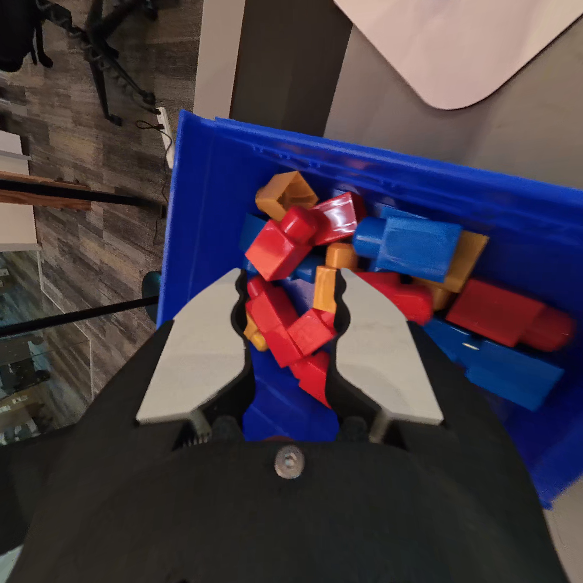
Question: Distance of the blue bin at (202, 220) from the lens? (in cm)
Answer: 21.1 cm

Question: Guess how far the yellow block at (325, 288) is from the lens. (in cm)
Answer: 20.5 cm

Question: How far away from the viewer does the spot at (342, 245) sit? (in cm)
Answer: 19.7 cm

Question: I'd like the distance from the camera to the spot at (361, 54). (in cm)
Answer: 19.3 cm

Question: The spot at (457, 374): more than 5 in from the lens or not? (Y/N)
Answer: N

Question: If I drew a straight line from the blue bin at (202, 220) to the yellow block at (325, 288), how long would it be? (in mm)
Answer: 121 mm

